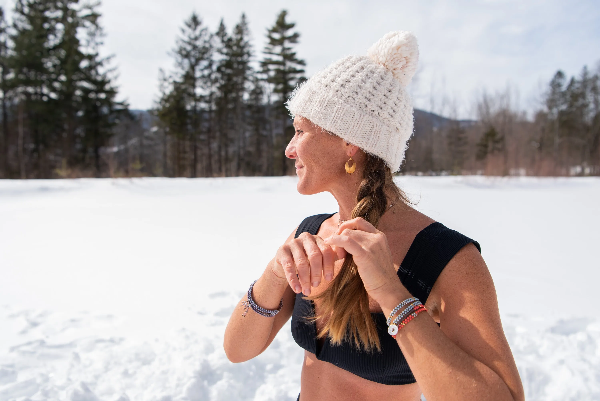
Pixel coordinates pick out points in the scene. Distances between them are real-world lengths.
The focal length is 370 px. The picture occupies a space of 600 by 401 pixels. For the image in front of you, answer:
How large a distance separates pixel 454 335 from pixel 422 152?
38.4 metres

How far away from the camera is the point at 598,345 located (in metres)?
3.37

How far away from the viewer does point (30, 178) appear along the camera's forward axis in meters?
22.4

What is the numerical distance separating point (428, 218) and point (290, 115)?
791mm

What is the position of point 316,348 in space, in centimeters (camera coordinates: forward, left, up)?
(144, -6, -57)

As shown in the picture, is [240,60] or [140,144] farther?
[140,144]

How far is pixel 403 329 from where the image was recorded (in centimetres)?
96

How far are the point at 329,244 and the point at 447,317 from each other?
0.41 meters

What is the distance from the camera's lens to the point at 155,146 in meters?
44.4

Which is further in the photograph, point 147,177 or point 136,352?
point 147,177

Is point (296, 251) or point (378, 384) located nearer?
point (296, 251)

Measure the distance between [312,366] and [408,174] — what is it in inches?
895

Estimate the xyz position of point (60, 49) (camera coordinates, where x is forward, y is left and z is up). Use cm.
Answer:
(2442, 1577, 989)

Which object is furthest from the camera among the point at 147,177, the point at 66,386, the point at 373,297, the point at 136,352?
the point at 147,177

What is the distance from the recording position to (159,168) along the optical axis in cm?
2425

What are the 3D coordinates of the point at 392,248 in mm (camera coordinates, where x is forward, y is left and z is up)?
(1358, -339, -175)

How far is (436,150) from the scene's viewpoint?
142ft

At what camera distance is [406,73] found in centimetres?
151

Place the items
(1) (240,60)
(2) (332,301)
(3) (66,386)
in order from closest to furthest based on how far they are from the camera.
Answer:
(2) (332,301), (3) (66,386), (1) (240,60)

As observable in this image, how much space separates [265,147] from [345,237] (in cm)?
3602

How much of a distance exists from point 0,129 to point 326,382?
1224 inches

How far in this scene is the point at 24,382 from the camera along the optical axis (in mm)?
2730

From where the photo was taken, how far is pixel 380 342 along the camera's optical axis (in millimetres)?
1237
